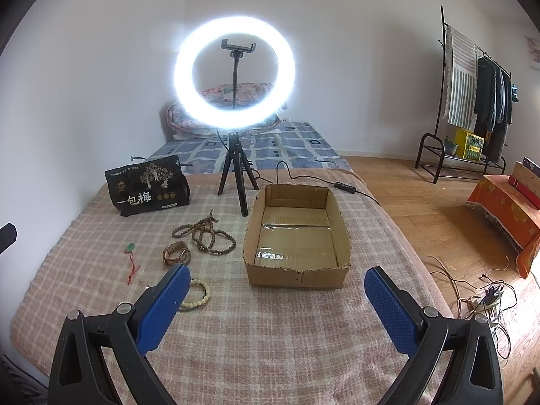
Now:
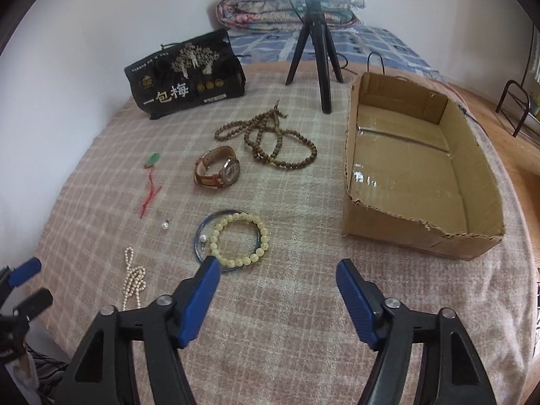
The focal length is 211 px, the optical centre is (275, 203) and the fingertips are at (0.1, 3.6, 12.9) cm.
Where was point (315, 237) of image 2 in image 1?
[235, 289]
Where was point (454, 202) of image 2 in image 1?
[326, 258]
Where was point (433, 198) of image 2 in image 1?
[310, 258]
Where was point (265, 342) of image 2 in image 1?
[214, 345]
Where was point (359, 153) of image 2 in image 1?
[261, 241]
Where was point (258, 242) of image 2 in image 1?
[205, 294]
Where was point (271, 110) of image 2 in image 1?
[208, 217]
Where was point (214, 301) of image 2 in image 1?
[182, 326]
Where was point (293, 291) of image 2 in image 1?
[226, 316]
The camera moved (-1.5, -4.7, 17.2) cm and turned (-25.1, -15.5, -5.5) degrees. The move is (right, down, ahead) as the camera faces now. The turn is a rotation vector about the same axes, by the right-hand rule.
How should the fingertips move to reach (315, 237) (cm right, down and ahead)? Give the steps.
Match in image 1: (235, 289)
Lens distortion: too large to triangulate
Depth by eye ≈ 20.0 cm
Right of the camera = (x − centre x) × depth ÷ focal length = (315 − 275) × 20.0 ÷ 211 = 3.8 cm
Down from the camera = (y − centre y) × depth ÷ focal length = (237 − 203) × 20.0 ÷ 211 = 3.2 cm
Offset = (right, down, depth) − fingertips = (3.8, 3.2, 20.0) − (0.1, 3.6, 12.9) = (3.7, -0.4, 7.1) cm
Would closing now pinch that exact spot? no
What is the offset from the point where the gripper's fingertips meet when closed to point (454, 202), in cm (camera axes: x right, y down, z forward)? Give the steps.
Match in image 1: (326, 258)
Lens distortion: too large to triangulate
Depth by eye ≈ 18.5 cm
Right of the camera ≈ 21.4 cm
Down from the camera ≈ -0.1 cm
Offset = (right, down, depth) − fingertips = (21.4, -0.1, 18.5) − (0.1, 3.6, 12.9) = (21.3, -3.7, 5.6) cm
Would closing now pinch that exact spot? no
